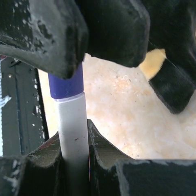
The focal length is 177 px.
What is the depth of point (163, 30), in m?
0.222
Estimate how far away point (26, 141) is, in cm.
38.0
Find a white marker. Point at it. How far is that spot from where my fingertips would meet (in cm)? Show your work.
Where the fingertips would meet: at (79, 123), depth ~ 14.9 cm
White marker: at (72, 118), depth ~ 8.2 cm
Forward = object depth - fingertip depth = 8.2 - 14.9 = -6.7 cm
Right of the fingertips ~ -0.1 cm
Down from the fingertips ~ -1.2 cm
Distance = sqrt(forward**2 + right**2 + down**2) = sqrt((-6.7)**2 + (-0.1)**2 + (-1.2)**2) = 6.8 cm
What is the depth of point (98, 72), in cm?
35.9
